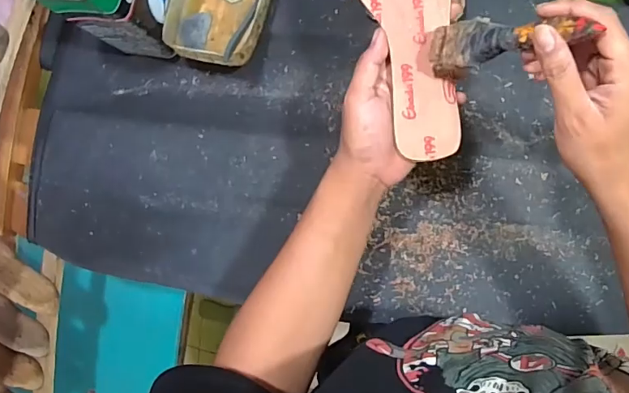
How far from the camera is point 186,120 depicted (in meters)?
0.68

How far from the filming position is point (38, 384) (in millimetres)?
703

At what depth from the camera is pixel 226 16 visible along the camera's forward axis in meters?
0.66

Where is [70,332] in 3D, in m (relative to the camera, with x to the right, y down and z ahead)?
(-0.540, 0.306, 0.970)

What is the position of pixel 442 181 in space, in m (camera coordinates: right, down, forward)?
(0.158, -0.017, 0.608)

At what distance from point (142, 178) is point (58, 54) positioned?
0.846 ft

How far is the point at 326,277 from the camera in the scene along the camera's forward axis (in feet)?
1.45

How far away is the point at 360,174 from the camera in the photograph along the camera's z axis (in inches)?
17.04

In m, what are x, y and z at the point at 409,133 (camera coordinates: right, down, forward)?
(0.083, -0.054, 0.428)

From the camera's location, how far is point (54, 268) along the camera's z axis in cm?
71.9

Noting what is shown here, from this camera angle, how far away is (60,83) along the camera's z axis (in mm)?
701

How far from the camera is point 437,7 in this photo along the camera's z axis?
41.1 cm

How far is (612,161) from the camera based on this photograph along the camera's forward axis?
0.29 metres
